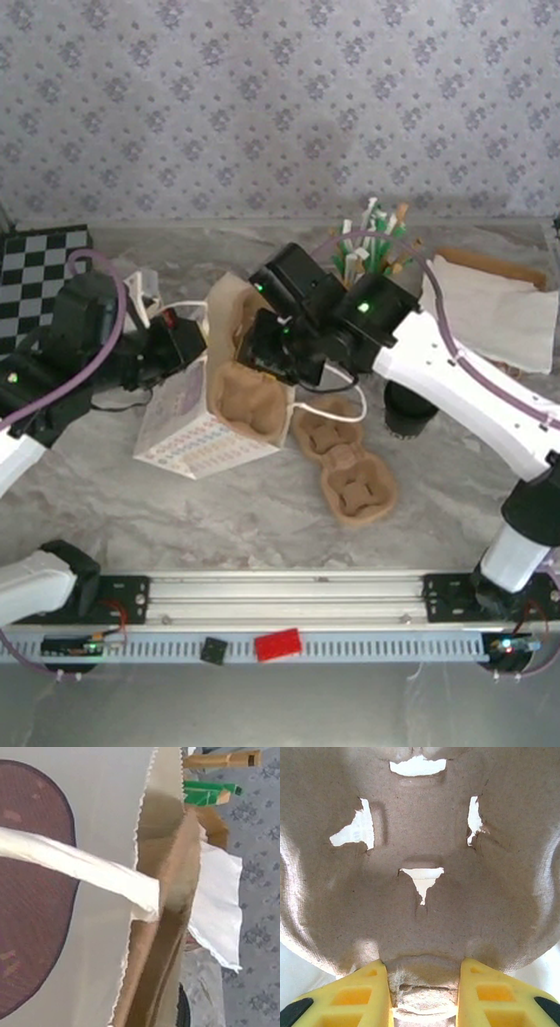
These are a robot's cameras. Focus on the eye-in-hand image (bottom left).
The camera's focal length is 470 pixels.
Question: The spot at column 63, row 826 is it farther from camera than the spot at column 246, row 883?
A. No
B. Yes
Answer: A.

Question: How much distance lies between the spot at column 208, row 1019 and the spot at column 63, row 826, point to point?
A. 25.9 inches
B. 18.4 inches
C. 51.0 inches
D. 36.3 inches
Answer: A.

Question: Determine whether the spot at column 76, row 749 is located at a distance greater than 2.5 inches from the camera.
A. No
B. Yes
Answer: B.

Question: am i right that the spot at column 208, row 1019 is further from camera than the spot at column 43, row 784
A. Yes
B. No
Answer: A.

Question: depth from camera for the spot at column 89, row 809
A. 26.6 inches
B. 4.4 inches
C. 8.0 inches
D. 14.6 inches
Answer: B.

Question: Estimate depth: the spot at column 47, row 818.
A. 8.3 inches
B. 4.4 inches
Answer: B.

